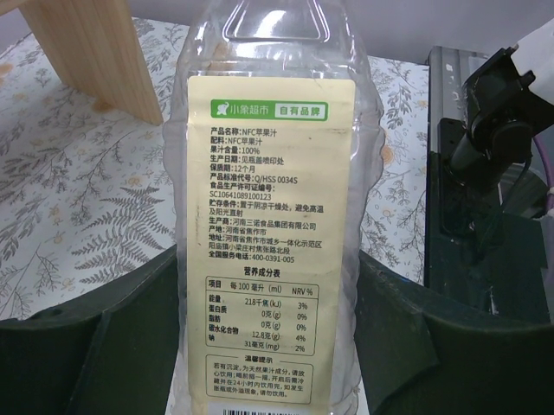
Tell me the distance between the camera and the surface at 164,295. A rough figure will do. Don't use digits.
Eleven centimetres.
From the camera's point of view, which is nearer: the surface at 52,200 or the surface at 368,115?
The surface at 368,115.
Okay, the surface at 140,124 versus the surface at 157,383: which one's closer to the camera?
The surface at 157,383.
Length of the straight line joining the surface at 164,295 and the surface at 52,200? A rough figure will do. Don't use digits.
Thirty-seven centimetres.
